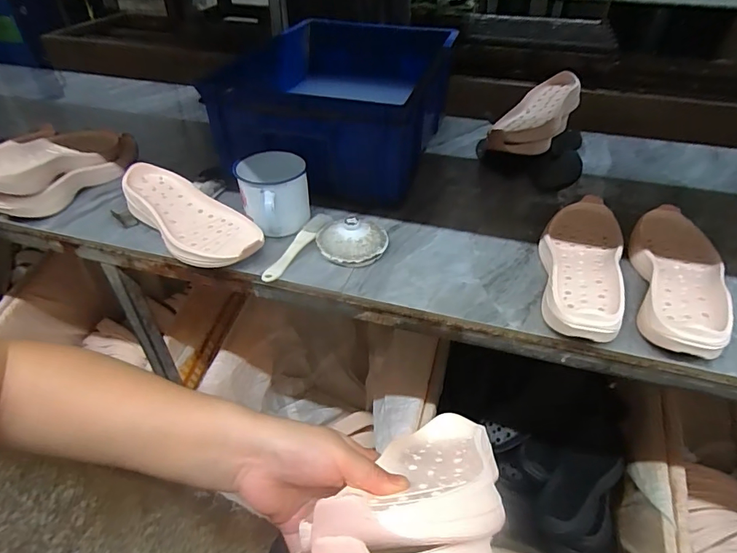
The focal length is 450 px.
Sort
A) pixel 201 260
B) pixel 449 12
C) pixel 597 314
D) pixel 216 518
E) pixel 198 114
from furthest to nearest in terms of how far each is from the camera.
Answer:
pixel 449 12
pixel 216 518
pixel 198 114
pixel 201 260
pixel 597 314

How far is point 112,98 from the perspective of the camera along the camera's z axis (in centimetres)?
128.4

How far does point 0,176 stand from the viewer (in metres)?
0.666

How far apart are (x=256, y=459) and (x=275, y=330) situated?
2.926ft

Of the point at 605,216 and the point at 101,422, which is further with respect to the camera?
the point at 605,216

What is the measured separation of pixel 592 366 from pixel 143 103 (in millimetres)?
1234

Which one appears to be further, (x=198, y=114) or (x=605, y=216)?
(x=198, y=114)

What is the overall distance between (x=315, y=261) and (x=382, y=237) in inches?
4.05

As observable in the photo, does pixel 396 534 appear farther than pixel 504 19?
No

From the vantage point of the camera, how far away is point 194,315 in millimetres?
1493

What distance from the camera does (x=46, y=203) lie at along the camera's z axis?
28.75 inches

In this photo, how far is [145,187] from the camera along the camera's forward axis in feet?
2.411

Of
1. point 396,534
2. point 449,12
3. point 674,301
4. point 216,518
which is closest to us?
point 396,534

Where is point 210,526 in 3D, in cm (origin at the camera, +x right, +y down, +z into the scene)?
(-44.5, 70.5, 127.9)

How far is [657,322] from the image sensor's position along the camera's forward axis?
50.8 cm

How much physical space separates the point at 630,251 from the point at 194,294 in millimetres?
1283

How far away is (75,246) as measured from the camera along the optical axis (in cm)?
70.9

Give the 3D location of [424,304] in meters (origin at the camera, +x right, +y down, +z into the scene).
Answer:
(0.072, 0.035, 0.577)

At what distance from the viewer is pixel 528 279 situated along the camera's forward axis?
24.15 inches

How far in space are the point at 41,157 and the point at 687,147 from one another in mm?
1222

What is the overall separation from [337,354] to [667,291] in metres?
0.971

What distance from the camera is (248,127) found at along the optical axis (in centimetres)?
74.6

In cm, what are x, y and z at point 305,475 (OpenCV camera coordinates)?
(-4.3, 13.5, 30.6)
